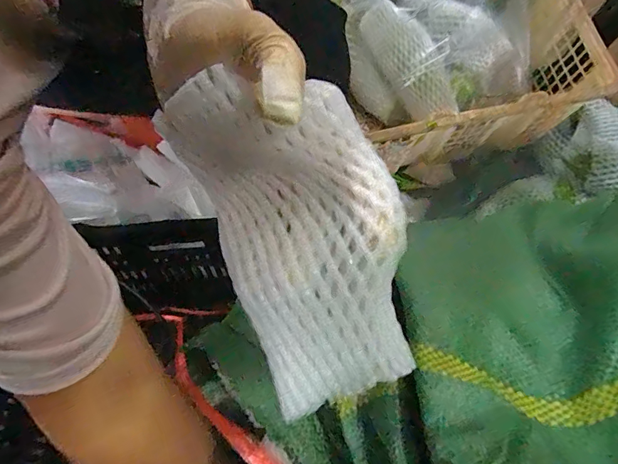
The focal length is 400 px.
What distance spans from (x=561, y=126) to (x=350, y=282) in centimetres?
66.8

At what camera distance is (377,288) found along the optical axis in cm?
18.0

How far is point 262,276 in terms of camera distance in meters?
0.19

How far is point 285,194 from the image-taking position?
20.9 centimetres

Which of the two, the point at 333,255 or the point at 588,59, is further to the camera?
the point at 588,59

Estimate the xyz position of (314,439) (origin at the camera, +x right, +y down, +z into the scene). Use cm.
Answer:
(0.4, 14.4, 28.1)

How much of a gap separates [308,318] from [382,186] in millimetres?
68

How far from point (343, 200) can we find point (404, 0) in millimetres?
487

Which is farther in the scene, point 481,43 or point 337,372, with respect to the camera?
point 481,43

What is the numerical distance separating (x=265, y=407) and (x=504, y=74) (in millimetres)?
545

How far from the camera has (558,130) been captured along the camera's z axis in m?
0.68

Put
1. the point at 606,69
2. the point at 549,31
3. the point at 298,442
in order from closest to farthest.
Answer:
the point at 298,442 → the point at 606,69 → the point at 549,31

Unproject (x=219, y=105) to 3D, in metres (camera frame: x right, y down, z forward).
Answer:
(-0.039, -0.055, 0.176)

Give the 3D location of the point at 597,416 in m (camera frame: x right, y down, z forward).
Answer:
(0.153, 0.098, 0.214)

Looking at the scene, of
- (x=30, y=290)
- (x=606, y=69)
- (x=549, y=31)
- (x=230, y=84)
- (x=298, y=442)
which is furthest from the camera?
(x=549, y=31)

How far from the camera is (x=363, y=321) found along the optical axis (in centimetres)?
18.0

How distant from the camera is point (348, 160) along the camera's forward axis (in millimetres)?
188

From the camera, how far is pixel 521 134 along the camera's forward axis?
23.12 inches

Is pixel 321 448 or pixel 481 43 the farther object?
pixel 481 43

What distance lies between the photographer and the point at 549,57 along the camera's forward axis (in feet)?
1.92

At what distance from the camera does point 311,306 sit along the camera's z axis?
179 millimetres

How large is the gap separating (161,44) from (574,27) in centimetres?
58.4

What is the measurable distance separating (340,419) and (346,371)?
106mm
